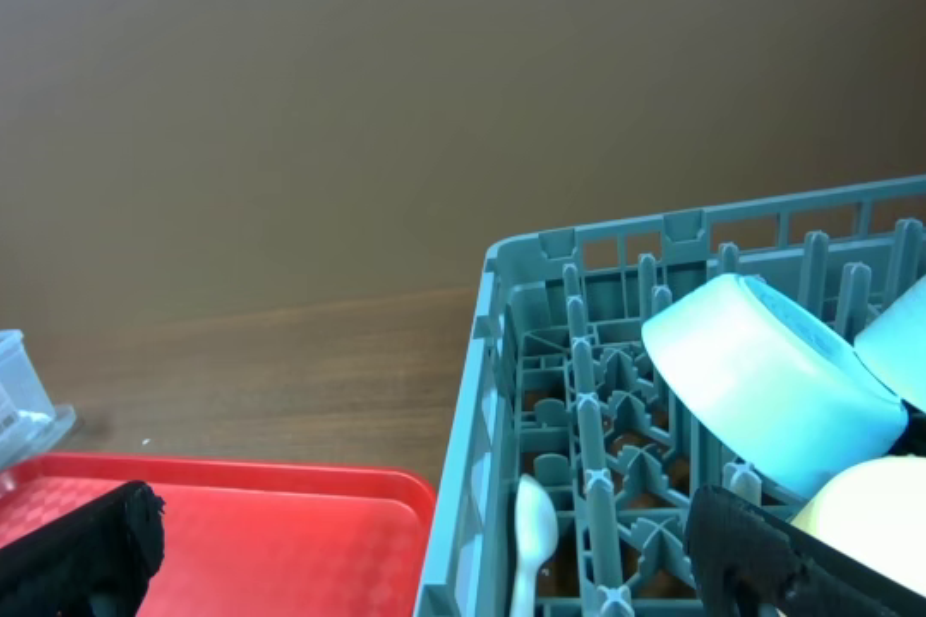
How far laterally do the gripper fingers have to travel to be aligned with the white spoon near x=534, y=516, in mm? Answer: 53 millimeters to the right
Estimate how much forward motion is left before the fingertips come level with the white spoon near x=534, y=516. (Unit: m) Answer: Around 0.134 meters
